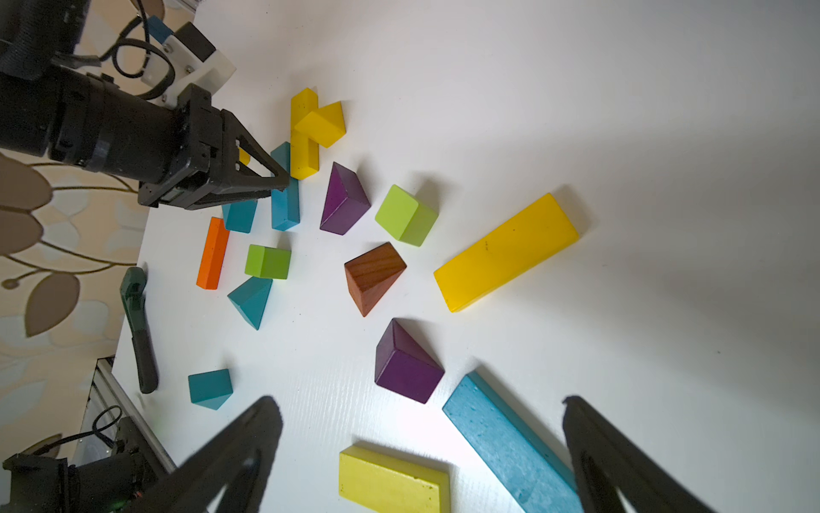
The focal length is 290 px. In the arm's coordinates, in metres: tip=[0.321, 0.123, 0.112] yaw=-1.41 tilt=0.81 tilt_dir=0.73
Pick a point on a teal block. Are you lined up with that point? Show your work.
Teal block: at (539, 482)
Spot straight below the gripper: (499, 365)
Gap right in the image ≈ 0.022 m
Gap up in the image ≈ -0.052 m
Image right, in the arm's axes = (cos(yaw), sin(yaw)) = (cos(-1.41), sin(-1.41)) = (0.160, -0.987)
Image up, in the arm's axes = (-sin(yaw), cos(yaw)) = (0.987, 0.160)
Move = gap right · image right + gap up · image up = 0.022 · (0.160, -0.987) + (-0.052) · (0.987, 0.160) = (-0.048, -0.030) m
New position = tip + move = (0.321, 0.123) + (-0.048, -0.030) = (0.273, 0.093) m
Distance to move = √((-0.048)² + (-0.030)²) = 0.057 m
Lined up (within 0.02 m)? 0.057 ≥ 0.02, so no
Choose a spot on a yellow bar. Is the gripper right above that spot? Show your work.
Yellow bar: at (536, 232)
Spot straight below the gripper: (499, 365)
Gap right in the image ≈ 0.030 m
Gap up in the image ≈ 0.075 m
Image right, in the arm's axes = (cos(yaw), sin(yaw)) = (cos(-1.41), sin(-1.41)) = (0.160, -0.987)
Image up, in the arm's axes = (-sin(yaw), cos(yaw)) = (0.987, 0.160)
Move = gap right · image right + gap up · image up = 0.030 · (0.160, -0.987) + 0.075 · (0.987, 0.160) = (0.079, -0.018) m
New position = tip + move = (0.321, 0.123) + (0.079, -0.018) = (0.400, 0.105) m
Distance to move = √(0.079² + (-0.018)²) = 0.081 m
Lined up (within 0.02 m)? 0.081 ≥ 0.02, so no
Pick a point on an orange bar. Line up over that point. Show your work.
Orange bar: at (218, 234)
Spot straight below the gripper: (499, 365)
Gap right in the image ≈ -0.355 m
Gap up in the image ≈ 0.121 m
Image right, in the arm's axes = (cos(yaw), sin(yaw)) = (cos(-1.41), sin(-1.41)) = (0.160, -0.987)
Image up, in the arm's axes = (-sin(yaw), cos(yaw)) = (0.987, 0.160)
Move = gap right · image right + gap up · image up = -0.355 · (0.160, -0.987) + 0.121 · (0.987, 0.160) = (0.063, 0.370) m
New position = tip + move = (0.321, 0.123) + (0.063, 0.370) = (0.384, 0.493) m
Distance to move = √(0.063² + 0.370²) = 0.375 m
Lined up before moving (within 0.02 m)? 0.375 ≥ 0.02, so no
